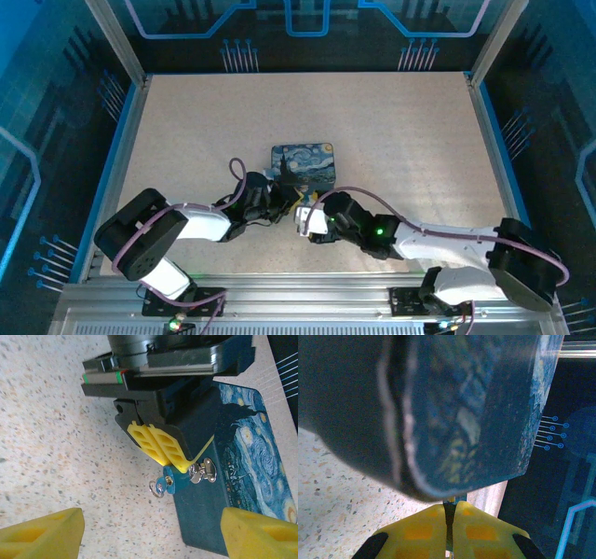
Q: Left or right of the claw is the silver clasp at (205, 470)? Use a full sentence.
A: Relative to the end effector, the silver clasp at (205, 470) falls on the right.
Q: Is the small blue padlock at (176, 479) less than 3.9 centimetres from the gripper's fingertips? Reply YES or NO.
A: NO
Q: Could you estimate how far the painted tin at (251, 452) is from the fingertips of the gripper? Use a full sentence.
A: The distance separating the painted tin at (251, 452) from the fingertips is 15.2 centimetres.
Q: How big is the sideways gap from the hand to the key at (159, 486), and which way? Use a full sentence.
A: The TCP must translate sideways to align with the key at (159, 486), by 0.7 centimetres to the right.
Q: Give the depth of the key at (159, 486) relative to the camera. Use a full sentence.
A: Relative to the camera, the key at (159, 486) sits at a depth of 15.0 centimetres.
